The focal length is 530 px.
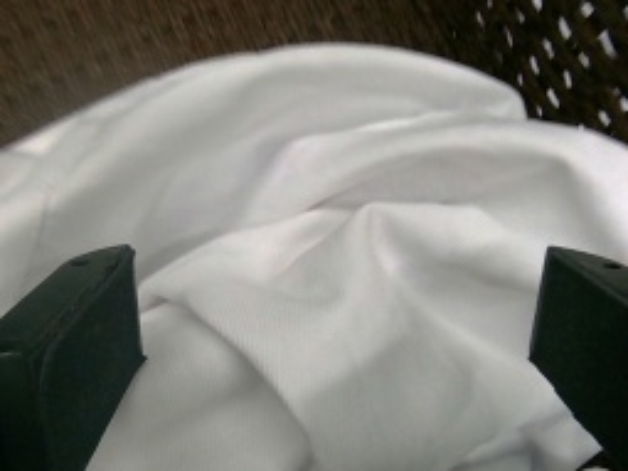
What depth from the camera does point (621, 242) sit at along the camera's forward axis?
0.200 meters

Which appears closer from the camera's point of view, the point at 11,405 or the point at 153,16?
the point at 11,405

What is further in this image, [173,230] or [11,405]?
[173,230]

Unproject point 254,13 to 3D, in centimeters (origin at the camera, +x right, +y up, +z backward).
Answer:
(-2.4, 9.1, -22.0)

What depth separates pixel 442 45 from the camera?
228mm

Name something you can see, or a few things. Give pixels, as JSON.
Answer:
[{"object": "white cloth", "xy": [355, 289]}]

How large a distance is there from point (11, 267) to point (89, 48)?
0.310 ft

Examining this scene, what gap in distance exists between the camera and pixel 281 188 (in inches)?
8.15

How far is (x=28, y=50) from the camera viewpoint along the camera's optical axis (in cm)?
21.4

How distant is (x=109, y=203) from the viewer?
0.196 meters

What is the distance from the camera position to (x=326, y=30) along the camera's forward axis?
0.220m

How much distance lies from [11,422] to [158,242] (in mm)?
146

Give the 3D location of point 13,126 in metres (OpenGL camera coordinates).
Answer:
(-0.121, 0.044, -0.208)

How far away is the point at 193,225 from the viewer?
0.206 meters

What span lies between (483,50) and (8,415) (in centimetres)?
23.5

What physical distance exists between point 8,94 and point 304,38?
122mm

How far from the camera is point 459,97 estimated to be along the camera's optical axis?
0.221m
